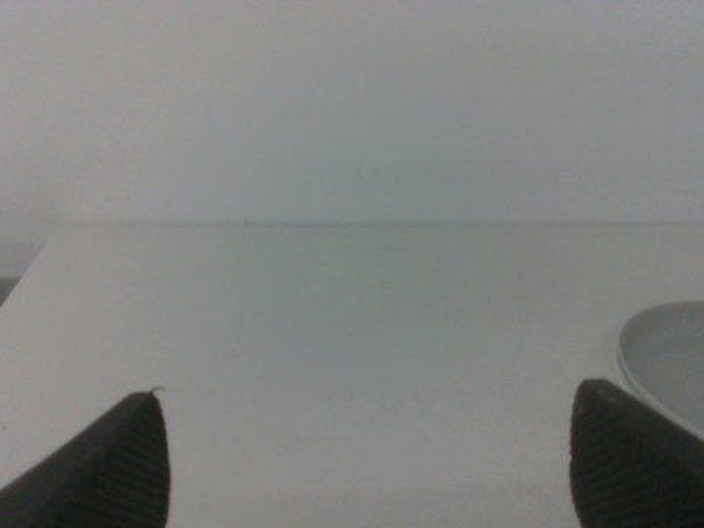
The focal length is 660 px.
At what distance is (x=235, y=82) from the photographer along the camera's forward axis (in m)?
0.58

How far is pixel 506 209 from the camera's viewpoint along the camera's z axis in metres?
0.66

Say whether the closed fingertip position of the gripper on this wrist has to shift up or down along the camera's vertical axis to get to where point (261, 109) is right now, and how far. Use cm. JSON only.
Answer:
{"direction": "up", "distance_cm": 16.7}

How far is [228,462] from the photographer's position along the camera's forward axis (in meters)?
0.36

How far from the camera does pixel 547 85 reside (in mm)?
606

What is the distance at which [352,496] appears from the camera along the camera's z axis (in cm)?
33.7

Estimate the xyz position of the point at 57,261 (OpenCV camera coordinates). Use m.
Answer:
(-0.248, -0.002, 0.563)

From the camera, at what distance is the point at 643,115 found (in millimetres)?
627

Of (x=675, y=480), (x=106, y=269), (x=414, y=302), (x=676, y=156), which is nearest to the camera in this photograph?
(x=675, y=480)

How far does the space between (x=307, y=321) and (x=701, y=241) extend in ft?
1.30

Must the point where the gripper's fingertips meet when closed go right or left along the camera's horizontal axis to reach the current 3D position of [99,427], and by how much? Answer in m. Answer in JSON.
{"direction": "left", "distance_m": 0.042}

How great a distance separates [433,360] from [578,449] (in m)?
0.34

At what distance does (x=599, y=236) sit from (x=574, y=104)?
0.13 metres

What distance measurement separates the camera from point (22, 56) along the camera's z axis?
555mm

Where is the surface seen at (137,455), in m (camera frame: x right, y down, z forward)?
(-0.033, 0.030, 0.103)

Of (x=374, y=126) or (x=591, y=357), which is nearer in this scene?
(x=591, y=357)

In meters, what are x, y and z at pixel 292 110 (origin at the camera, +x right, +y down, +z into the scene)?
(-0.053, -0.137, 0.596)

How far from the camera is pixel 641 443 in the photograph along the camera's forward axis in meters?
0.09

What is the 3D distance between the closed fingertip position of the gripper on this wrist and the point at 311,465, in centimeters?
25.1

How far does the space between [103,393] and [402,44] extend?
1.228 feet

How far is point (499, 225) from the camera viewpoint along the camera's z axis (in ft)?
2.13

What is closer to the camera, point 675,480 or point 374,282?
point 675,480

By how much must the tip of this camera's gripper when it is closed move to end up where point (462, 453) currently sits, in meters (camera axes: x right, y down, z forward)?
(0.057, 0.076, 0.250)

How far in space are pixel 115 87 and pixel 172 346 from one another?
0.834 ft

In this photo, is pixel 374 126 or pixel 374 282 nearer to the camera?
pixel 374 282

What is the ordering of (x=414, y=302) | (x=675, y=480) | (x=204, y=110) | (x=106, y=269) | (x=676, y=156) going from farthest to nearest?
(x=676, y=156) > (x=204, y=110) > (x=106, y=269) > (x=414, y=302) > (x=675, y=480)

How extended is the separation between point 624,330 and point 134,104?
1.436 ft
